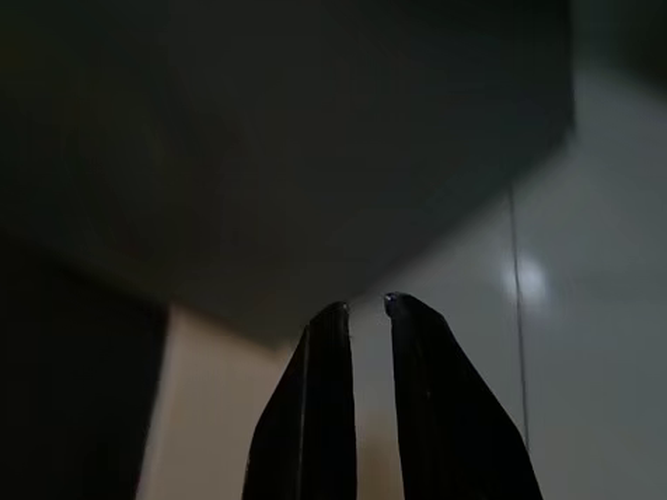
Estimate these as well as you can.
Prompt: What's the range from the camera to point column 583, row 227?
Response: approx. 845 mm

Prompt: Distance from camera to point column 152, row 468: does it exceed 510 mm? Write 1 for yes and 0 for no.
Response: 1

Prompt: Give me the range from the camera to point column 171, row 383.
Response: approx. 1018 mm

Prompt: What's the range from the camera to point column 627, row 97?
Response: approx. 890 mm

Prompt: What distance separates point column 565, row 258 from the camera?
Response: approx. 839 mm

Prompt: 1000 mm: is point column 471, row 219 farther than that from the camera? Write 1 for yes and 0 for no.
Response: 0

Prompt: What's the camera's distance to point column 638, row 198?
Response: approx. 837 mm

